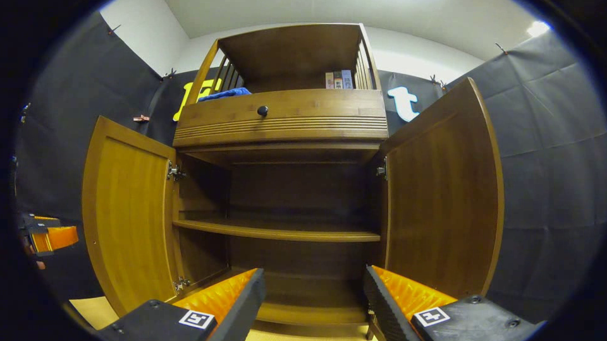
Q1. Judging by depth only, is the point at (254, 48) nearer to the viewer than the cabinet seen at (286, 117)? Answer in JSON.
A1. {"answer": false}

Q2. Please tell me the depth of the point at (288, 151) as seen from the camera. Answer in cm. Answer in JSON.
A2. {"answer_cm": 50.1}

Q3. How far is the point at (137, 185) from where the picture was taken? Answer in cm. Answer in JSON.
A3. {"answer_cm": 33.8}

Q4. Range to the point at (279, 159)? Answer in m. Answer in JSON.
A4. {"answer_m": 0.681}

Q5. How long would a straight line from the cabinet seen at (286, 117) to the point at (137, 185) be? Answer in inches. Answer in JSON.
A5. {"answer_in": 15.5}

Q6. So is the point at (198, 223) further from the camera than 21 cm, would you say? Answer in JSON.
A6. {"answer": true}

